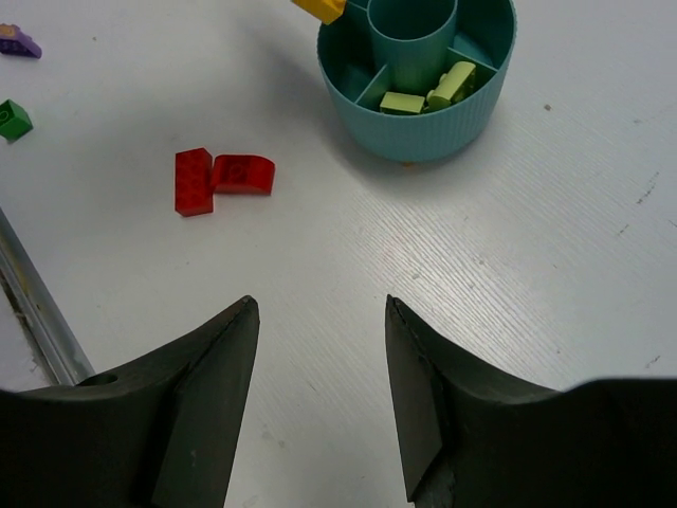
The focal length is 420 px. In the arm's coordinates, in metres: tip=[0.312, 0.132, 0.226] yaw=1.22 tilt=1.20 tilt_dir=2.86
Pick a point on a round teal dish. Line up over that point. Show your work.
Round teal dish: at (386, 44)
Spot straight below the gripper: (375, 354)
Gap right in the image ≈ 0.022 m
Gap up in the image ≈ 0.204 m
Image right, in the arm's axes = (cos(yaw), sin(yaw)) = (cos(1.22), sin(1.22)) = (0.344, 0.939)
Image up, in the arm's axes = (-sin(yaw), cos(yaw)) = (-0.939, 0.344)
Move = gap right * image right + gap up * image up = 0.022 * (0.344, 0.939) + 0.204 * (-0.939, 0.344) = (-0.184, 0.091) m
Goal = tip + move = (0.312, 0.132) + (-0.184, 0.091) = (0.128, 0.223) m
Length of the move = sqrt((-0.184)^2 + 0.091^2) = 0.205 m
Lined up already (within 0.02 m)? 0.205 >= 0.02, so no
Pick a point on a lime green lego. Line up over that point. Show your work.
Lime green lego: at (396, 103)
Spot straight below the gripper: (375, 354)
Gap right in the image ≈ 0.027 m
Gap up in the image ≈ 0.186 m
Image right, in the arm's axes = (cos(yaw), sin(yaw)) = (cos(1.22), sin(1.22)) = (0.344, 0.939)
Image up, in the arm's axes = (-sin(yaw), cos(yaw)) = (-0.939, 0.344)
Move = gap right * image right + gap up * image up = 0.027 * (0.344, 0.939) + 0.186 * (-0.939, 0.344) = (-0.165, 0.089) m
Goal = tip + move = (0.312, 0.132) + (-0.165, 0.089) = (0.147, 0.221) m
Length of the move = sqrt((-0.165)^2 + 0.089^2) = 0.187 m
Lined up already (within 0.02 m)? 0.187 >= 0.02, so no
